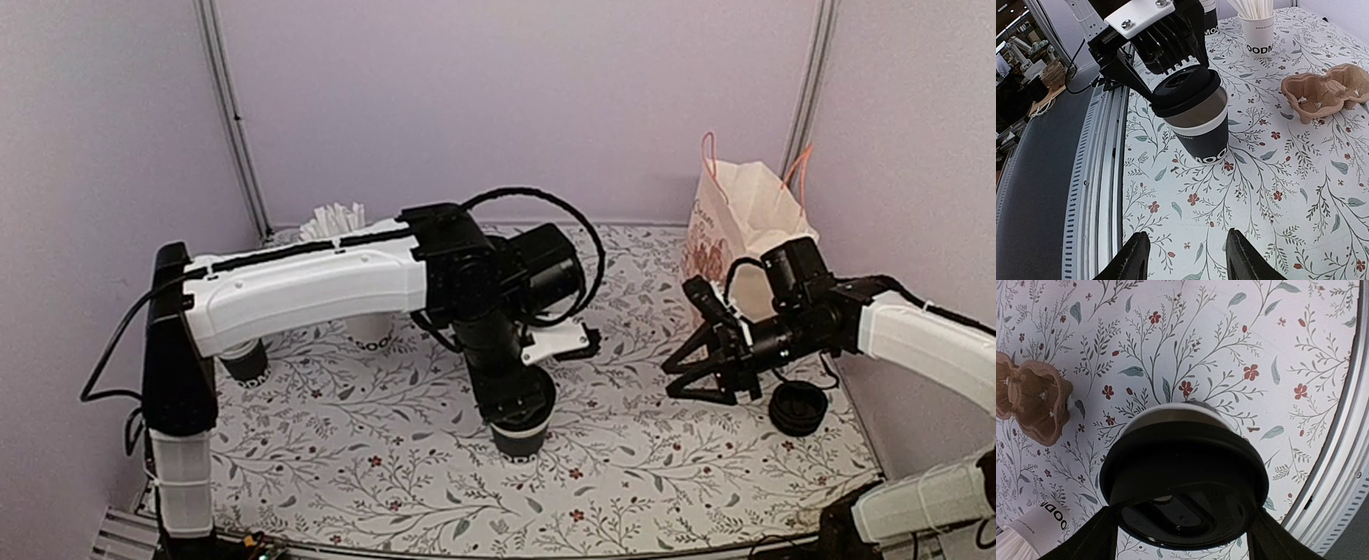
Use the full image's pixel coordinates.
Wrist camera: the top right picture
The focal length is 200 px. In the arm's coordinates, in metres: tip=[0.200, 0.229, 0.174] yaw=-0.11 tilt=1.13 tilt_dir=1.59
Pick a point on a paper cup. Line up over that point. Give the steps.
Paper cup: at (1200, 131)
Spot straight below the gripper: (1221, 257)
Gap right in the image ~ 0.000 m
Gap up in the image ~ 0.132 m
Image right, in the arm's axes = (cos(yaw), sin(yaw)) = (cos(-0.11), sin(-0.11)) = (0.994, -0.110)
Image up, in the arm's axes = (-sin(yaw), cos(yaw)) = (0.110, 0.994)
Move = gap right * image right + gap up * image up = 0.000 * (0.994, -0.110) + 0.132 * (0.110, 0.994) = (0.015, 0.131) m
New position = tip + move = (0.200, 0.229) + (0.015, 0.131) = (0.215, 0.360) m
Length of the move = sqrt(0.015**2 + 0.131**2) = 0.132 m
Lined up before moving (within 0.02 m)? 0.132 >= 0.02, so no
